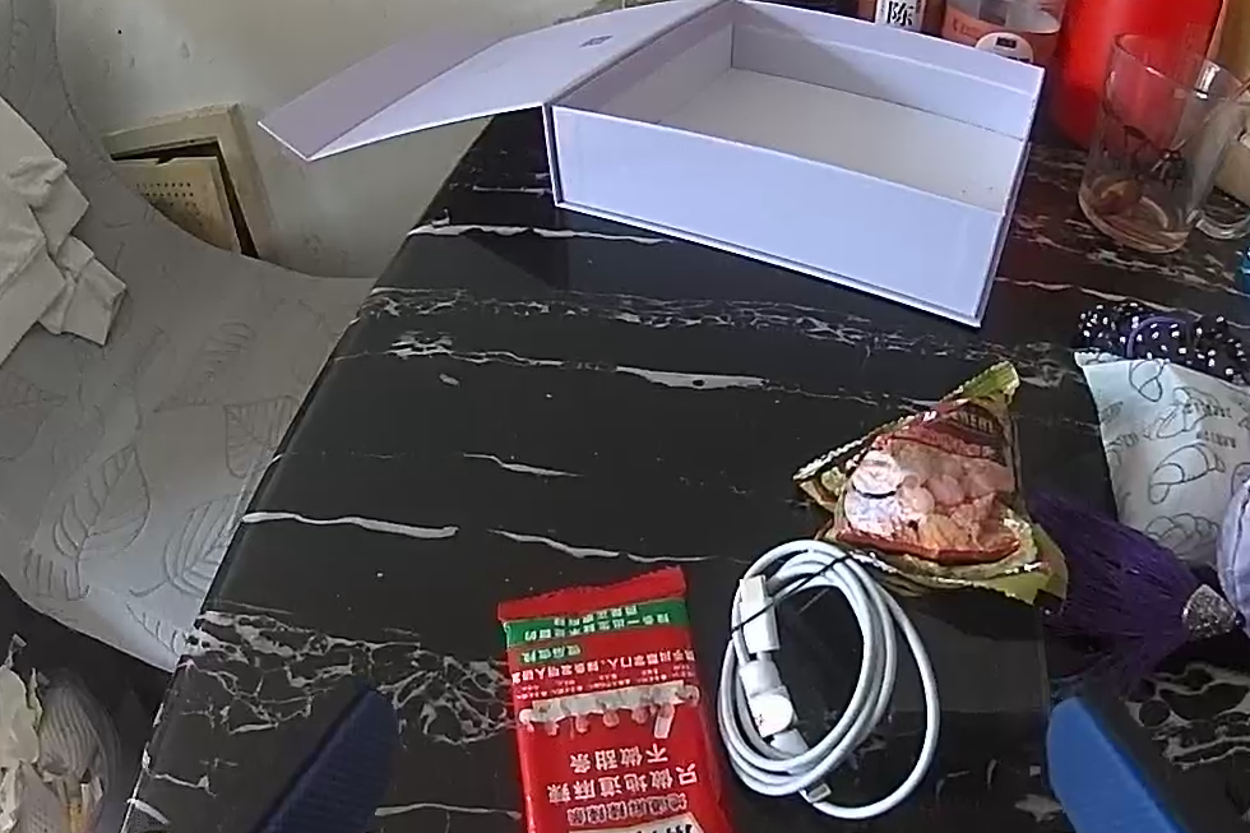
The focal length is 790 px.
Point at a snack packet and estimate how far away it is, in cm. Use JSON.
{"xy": [924, 494], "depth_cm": 21.5}
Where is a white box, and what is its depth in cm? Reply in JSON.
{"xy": [760, 177], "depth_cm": 33.9}
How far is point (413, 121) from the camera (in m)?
0.42
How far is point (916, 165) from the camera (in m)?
0.44
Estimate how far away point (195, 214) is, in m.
0.81
